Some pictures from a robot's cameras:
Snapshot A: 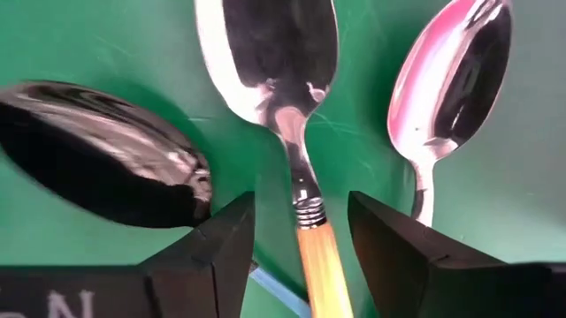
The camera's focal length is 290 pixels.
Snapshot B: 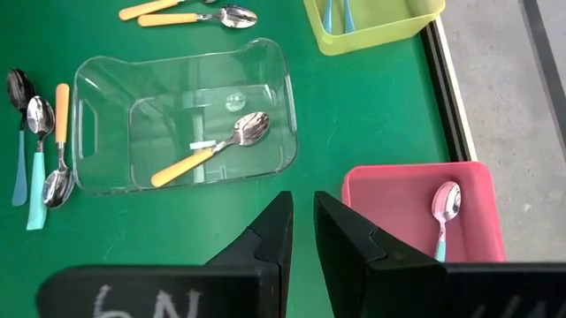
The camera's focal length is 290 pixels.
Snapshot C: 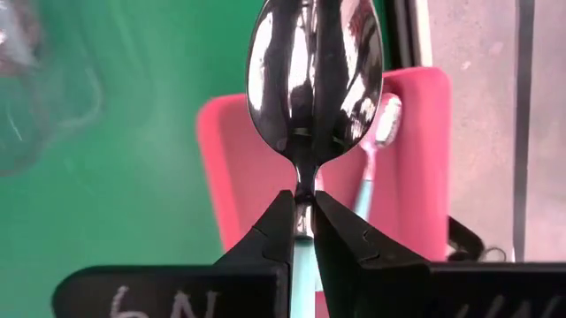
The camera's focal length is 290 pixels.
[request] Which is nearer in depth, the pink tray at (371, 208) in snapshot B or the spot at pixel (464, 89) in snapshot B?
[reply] The pink tray at (371, 208) in snapshot B
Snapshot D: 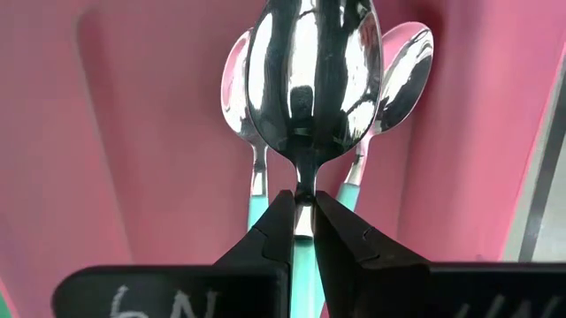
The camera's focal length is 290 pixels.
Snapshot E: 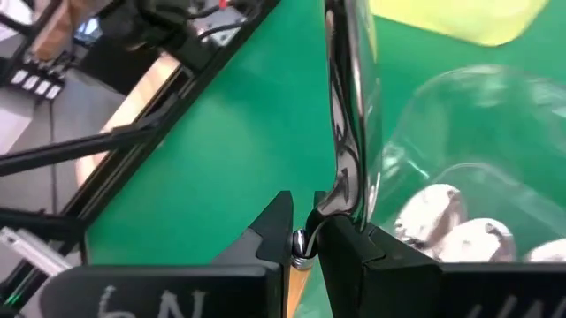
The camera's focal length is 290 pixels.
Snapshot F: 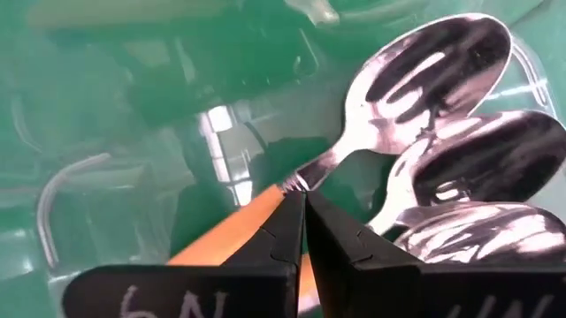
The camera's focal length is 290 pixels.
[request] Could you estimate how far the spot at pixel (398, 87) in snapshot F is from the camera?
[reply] 11.3 centimeters
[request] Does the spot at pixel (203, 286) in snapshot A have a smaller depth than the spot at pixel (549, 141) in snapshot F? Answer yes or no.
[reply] Yes
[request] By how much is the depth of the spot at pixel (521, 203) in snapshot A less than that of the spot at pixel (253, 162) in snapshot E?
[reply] 20.8 centimeters
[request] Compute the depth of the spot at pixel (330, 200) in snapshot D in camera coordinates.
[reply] 9.7 centimeters
